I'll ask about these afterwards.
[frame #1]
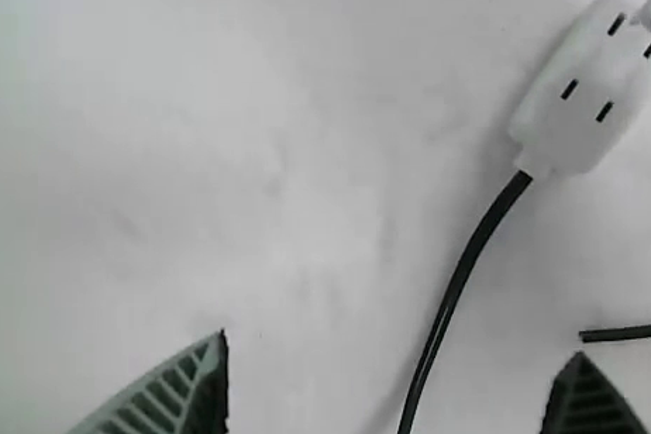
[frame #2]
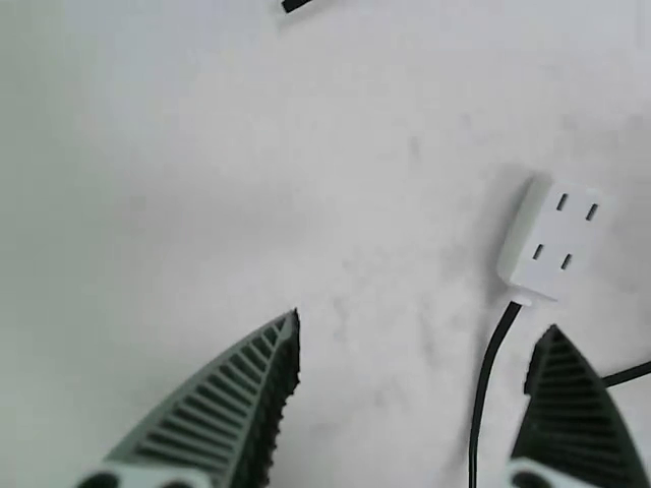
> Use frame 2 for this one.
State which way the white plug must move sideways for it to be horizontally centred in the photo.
left
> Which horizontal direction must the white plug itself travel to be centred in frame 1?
left
